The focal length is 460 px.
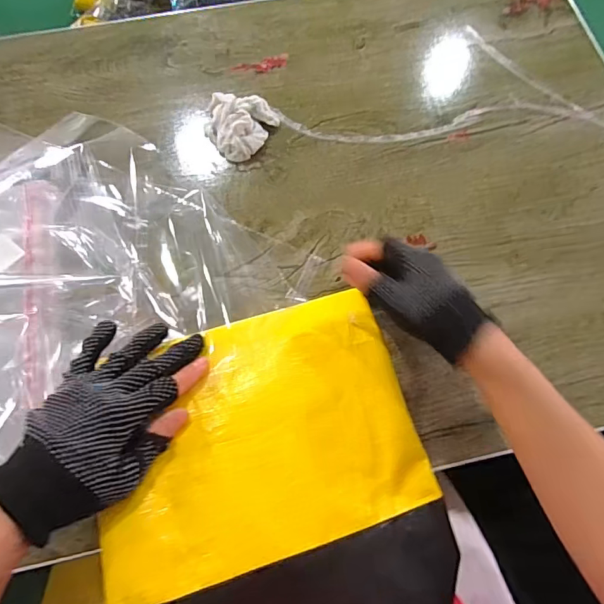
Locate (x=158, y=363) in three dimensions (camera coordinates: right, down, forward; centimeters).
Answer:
(-11.1, 4.7, 35.3)

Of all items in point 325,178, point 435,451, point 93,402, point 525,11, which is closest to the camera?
point 93,402

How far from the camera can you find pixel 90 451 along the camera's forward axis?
11.59 inches

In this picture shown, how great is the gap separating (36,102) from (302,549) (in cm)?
54.6

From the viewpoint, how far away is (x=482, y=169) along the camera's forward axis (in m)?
0.53

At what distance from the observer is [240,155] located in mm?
506

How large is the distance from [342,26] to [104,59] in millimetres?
303

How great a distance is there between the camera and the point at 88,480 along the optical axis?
0.949ft

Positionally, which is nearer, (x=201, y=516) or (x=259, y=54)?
(x=201, y=516)

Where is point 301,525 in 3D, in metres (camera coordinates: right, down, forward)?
(-0.001, 0.153, 0.326)

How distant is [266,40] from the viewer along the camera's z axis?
0.56 m

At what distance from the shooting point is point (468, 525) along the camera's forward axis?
463 mm

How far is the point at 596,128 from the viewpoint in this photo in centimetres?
54.7

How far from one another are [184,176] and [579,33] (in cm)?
54.0

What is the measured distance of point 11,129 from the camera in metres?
0.51

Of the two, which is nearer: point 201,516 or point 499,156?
point 201,516

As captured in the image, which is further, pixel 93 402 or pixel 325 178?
pixel 325 178

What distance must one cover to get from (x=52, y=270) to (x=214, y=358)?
220 mm

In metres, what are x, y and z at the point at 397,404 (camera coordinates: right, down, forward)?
(0.078, 0.083, 0.384)

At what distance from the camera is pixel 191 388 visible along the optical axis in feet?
1.17

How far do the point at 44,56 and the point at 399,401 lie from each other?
0.57 meters

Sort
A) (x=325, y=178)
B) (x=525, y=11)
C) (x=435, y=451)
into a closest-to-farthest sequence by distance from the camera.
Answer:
(x=435, y=451), (x=325, y=178), (x=525, y=11)

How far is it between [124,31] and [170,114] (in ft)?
0.47
